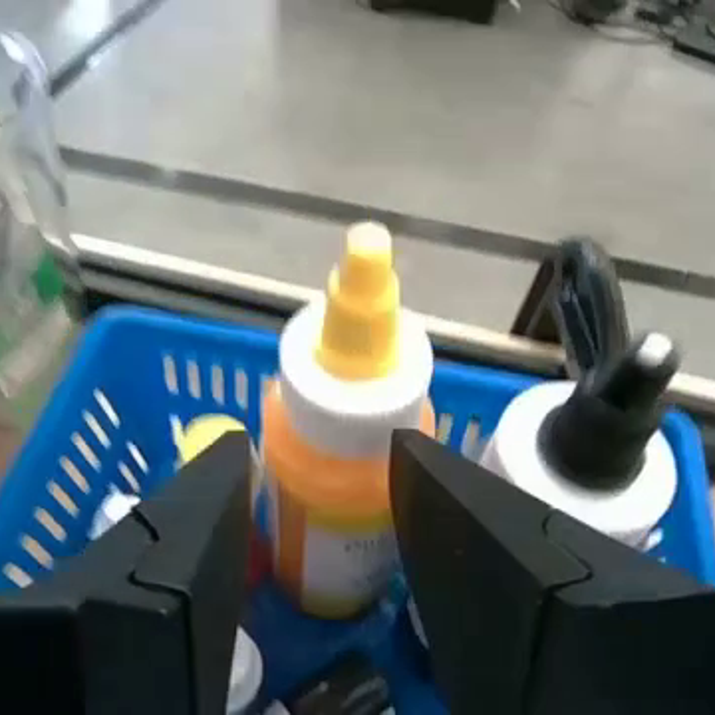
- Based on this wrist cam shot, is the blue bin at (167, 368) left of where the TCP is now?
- Yep
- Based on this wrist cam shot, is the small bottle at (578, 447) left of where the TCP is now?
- Nope
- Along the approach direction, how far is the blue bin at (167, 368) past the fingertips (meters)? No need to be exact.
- I'd say 0.09 m.
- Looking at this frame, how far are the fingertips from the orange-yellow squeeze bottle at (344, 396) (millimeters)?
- roughly 12 mm
